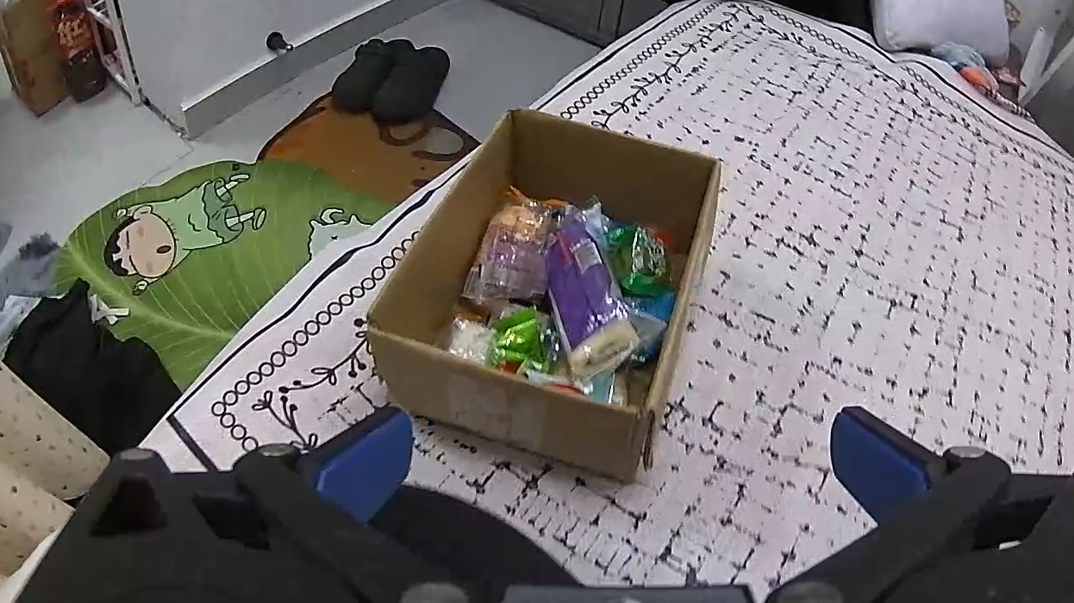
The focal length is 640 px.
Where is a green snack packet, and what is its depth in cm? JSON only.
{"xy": [636, 257], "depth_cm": 39.9}
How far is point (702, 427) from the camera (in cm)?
39.3
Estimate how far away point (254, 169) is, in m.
1.092
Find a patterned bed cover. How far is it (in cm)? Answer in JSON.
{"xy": [914, 257], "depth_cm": 52.2}
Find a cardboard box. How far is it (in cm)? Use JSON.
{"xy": [651, 184], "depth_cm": 44.3}
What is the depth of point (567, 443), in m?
0.328
